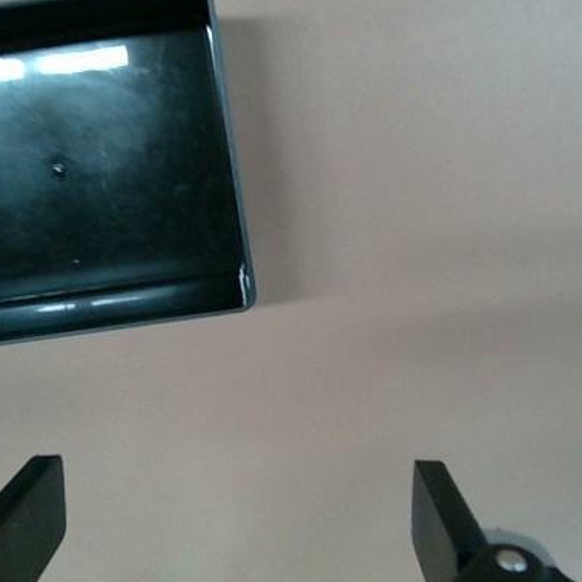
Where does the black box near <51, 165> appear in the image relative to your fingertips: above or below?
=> The black box near <51, 165> appears above the fingertips in the image.
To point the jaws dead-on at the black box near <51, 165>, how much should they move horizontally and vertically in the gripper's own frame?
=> Aligning the claw with the black box near <51, 165> in the end effector's frame takes 19.0 centimeters to the left and 10.0 centimeters up.
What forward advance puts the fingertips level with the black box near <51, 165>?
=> Depth-wise, along the approach, the black box near <51, 165> lies in front of the fingers by 37.3 centimeters.
